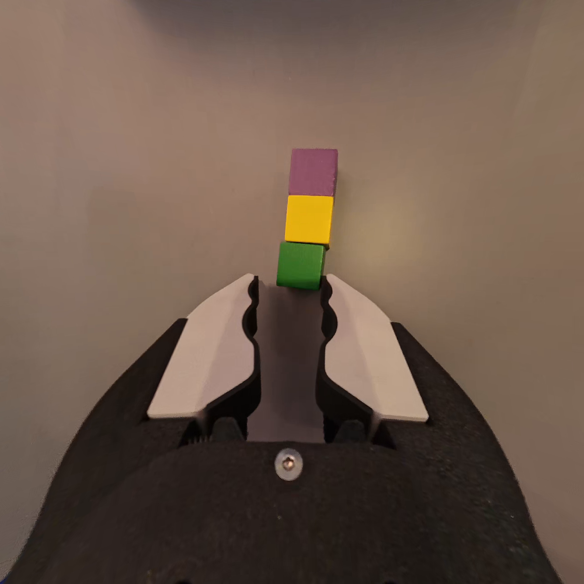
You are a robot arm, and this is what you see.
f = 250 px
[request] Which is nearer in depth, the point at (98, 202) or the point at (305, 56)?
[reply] point at (305, 56)
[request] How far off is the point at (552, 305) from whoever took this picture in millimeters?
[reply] 139
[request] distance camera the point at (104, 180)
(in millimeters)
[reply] 182
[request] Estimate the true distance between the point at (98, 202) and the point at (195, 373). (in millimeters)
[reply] 185
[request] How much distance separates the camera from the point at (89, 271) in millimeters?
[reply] 189
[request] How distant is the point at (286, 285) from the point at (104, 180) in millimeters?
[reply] 163
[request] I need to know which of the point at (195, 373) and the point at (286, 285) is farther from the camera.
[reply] point at (286, 285)
